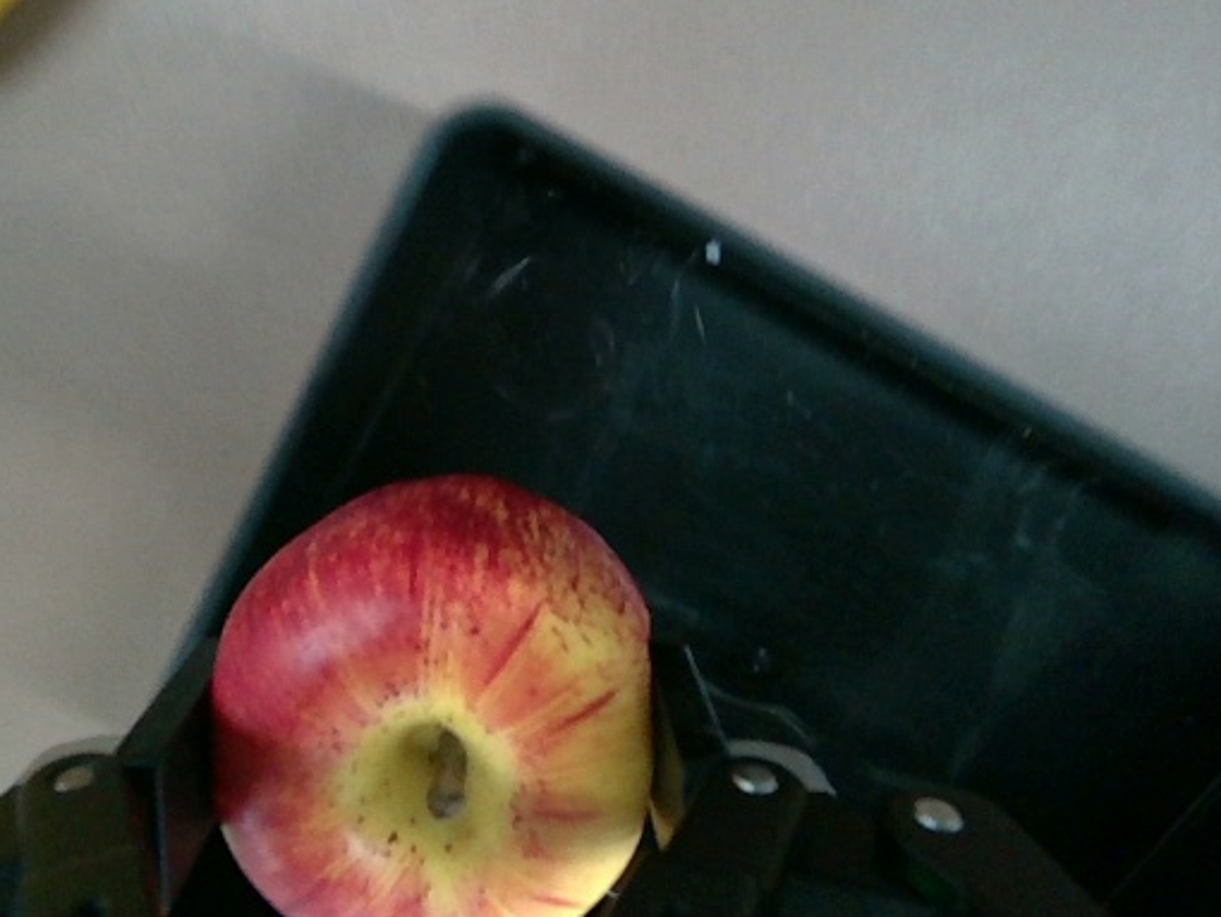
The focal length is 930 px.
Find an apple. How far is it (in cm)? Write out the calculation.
Position in the image: (434, 657)
Opposite edges: (214, 701), (647, 701)
Size in pixels = 647 - 214 = 433 px
True size ~ 6.4 cm
Distance = focal length * true size / size in pixels = 930 * 6.4 / 433 = 13.7 cm
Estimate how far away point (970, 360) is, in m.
0.279
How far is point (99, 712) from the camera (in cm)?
34.4
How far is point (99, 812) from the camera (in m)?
0.107
